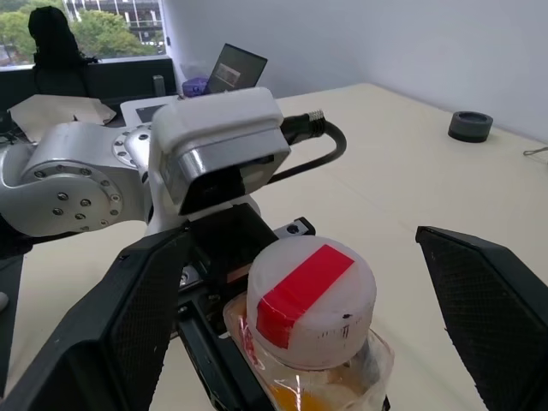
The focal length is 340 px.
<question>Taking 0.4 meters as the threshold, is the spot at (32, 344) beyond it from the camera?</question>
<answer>No</answer>
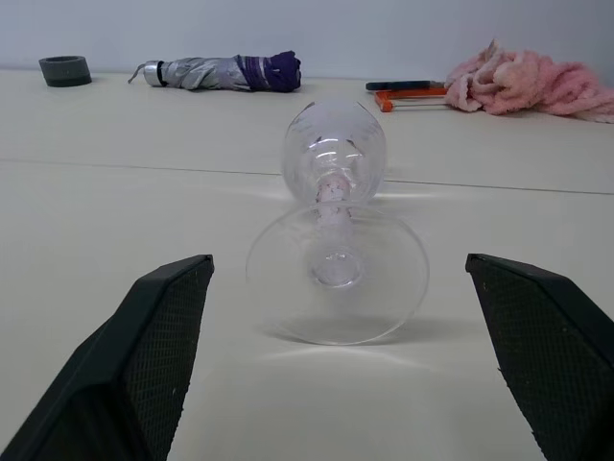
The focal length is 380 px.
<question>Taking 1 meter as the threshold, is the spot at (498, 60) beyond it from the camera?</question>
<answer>No</answer>
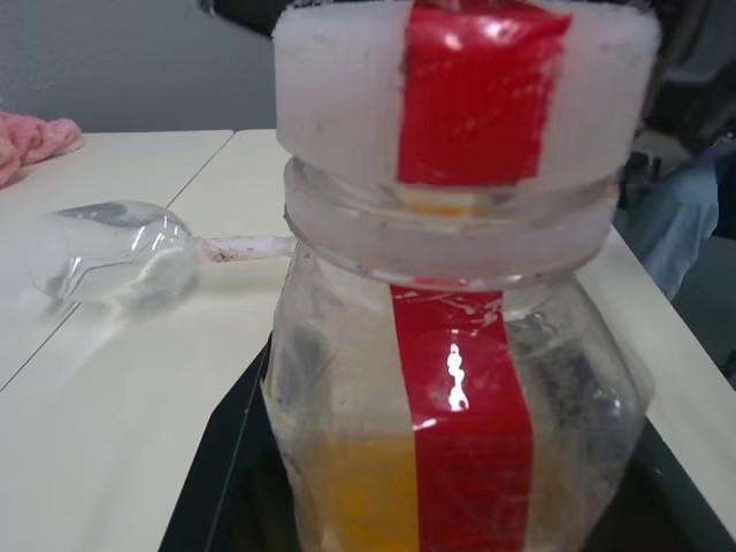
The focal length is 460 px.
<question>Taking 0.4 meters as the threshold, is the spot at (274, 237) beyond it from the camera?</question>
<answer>No</answer>
